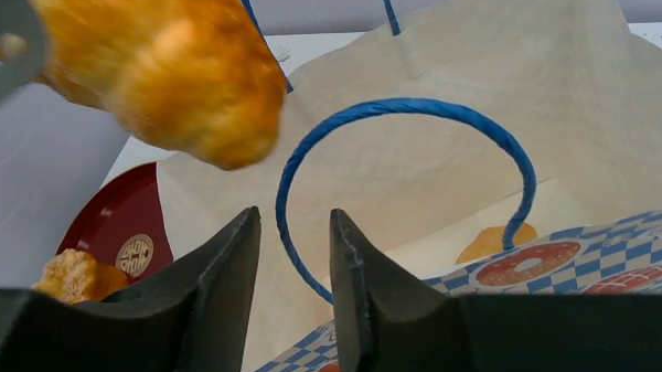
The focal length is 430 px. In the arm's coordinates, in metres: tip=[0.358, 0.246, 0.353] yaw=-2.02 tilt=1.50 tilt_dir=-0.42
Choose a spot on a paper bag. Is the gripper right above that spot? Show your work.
Paper bag: at (535, 49)
Where the gripper would land: (292, 220)
Gap right in the image ≈ 0.121 m
Gap up in the image ≈ 0.171 m
Image right, in the arm's axes = (cos(yaw), sin(yaw)) = (cos(-2.02), sin(-2.02)) = (-0.434, -0.901)
Image up, in the arm's axes = (-sin(yaw), cos(yaw)) = (0.901, -0.434)
Move = gap right × image right + gap up × image up = 0.121 × (-0.434, -0.901) + 0.171 × (0.901, -0.434) = (0.102, -0.183) m
New position = tip + move = (0.358, 0.246) + (0.102, -0.183) = (0.460, 0.063) m
Distance to move = √(0.102² + (-0.183)²) = 0.210 m
Lined up (within 0.02 m)? 0.210 ≥ 0.02, so no
